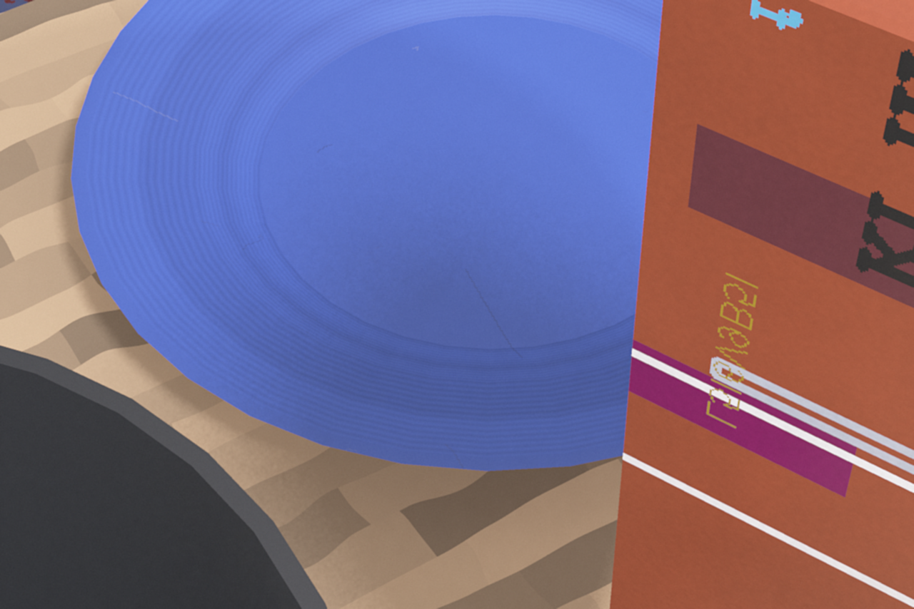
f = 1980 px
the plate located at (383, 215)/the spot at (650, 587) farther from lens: plate located at (383, 215)
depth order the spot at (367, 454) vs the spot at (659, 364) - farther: spot at (367, 454)
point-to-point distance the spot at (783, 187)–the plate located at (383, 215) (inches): 9.6
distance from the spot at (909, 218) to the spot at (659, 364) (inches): 1.7
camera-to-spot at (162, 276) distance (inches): 15.8
